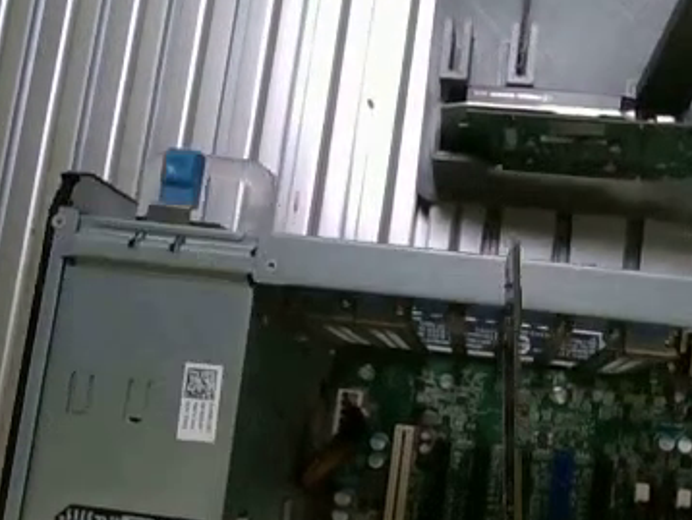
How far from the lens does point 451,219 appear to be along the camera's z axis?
1.390 feet

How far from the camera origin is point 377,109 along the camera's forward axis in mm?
443

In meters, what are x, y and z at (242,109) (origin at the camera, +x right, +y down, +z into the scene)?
(-0.057, -0.084, 0.455)

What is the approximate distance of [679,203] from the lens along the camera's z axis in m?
0.401

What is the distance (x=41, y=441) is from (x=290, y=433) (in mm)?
102

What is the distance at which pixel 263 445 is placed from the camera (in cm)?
28.8

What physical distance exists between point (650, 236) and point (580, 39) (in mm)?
117

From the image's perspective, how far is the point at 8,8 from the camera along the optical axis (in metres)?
0.494

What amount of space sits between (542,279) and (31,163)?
1.099ft

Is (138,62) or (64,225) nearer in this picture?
(64,225)

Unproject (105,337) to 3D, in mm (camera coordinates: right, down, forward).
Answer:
(-79, 26, 264)

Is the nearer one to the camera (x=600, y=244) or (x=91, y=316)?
(x=91, y=316)

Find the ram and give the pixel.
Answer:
[511,459]

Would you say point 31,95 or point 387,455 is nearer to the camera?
point 387,455

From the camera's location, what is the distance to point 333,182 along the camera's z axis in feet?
1.435

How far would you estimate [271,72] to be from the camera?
1.503 feet

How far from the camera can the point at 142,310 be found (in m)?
0.264

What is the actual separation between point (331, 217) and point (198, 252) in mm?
176
